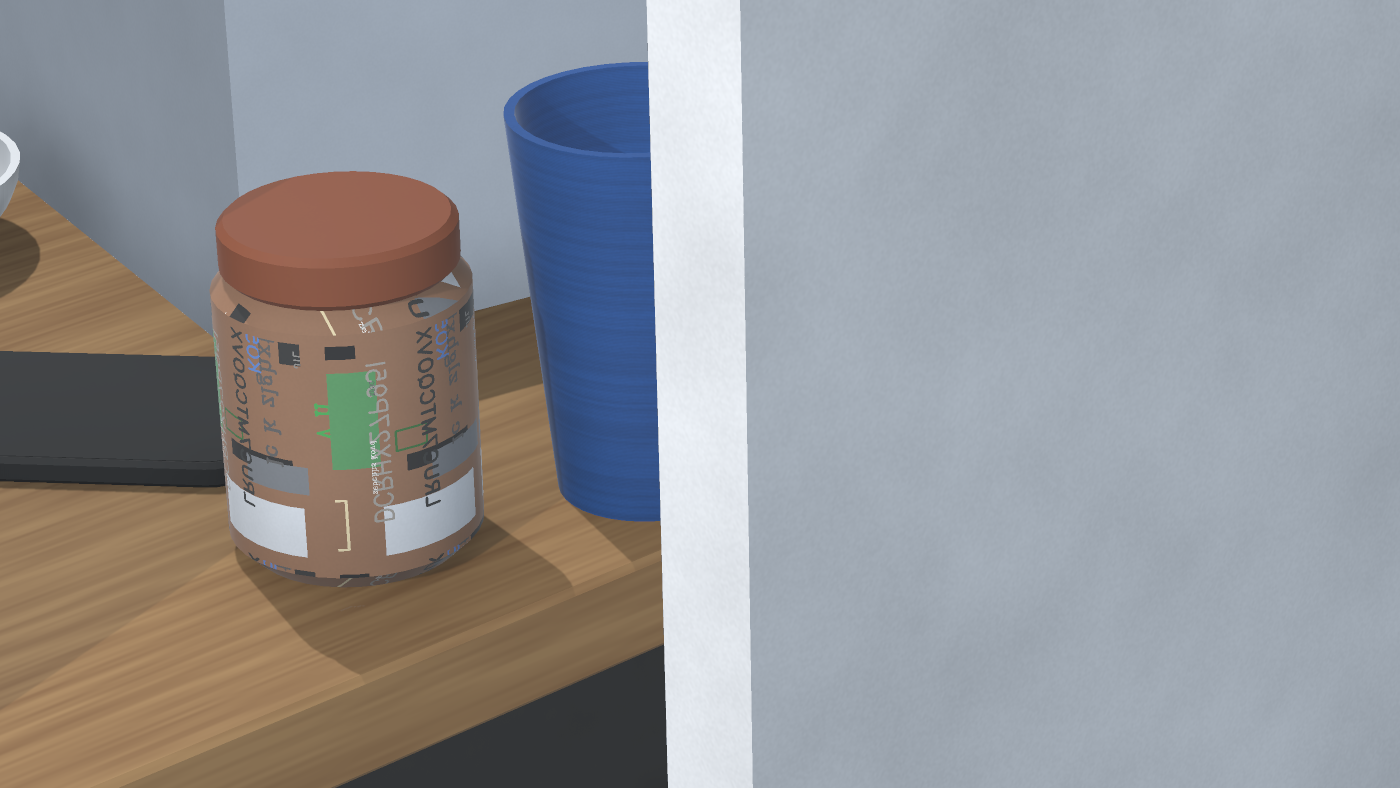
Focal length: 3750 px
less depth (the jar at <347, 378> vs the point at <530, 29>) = the jar at <347, 378>
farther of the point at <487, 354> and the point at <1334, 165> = the point at <487, 354>
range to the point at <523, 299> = 119.9 centimetres
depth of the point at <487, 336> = 117.3 centimetres
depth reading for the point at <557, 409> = 105.3 centimetres
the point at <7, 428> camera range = 110.1 centimetres
